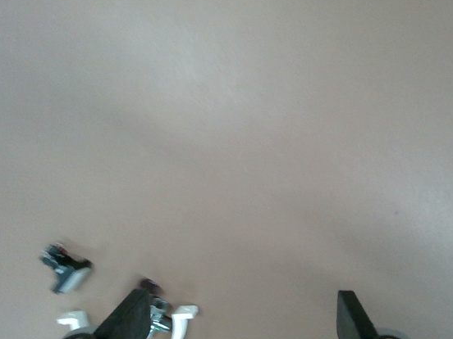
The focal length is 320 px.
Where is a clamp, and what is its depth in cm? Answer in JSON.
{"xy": [179, 332], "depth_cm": 43.7}
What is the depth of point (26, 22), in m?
0.417
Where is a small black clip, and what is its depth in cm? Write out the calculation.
Position in the image: (64, 267)
Endpoints: (40, 259), (81, 282)
Size in pixels = sqrt((81 - 40)**2 + (282 - 259)**2) = 47 px
True size ~ 6.4 cm
Depth = focal length * true size / size in pixels = 320 * 6.4 / 47 = 43.6 cm
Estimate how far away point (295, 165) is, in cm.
41.4
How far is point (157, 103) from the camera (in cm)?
41.8
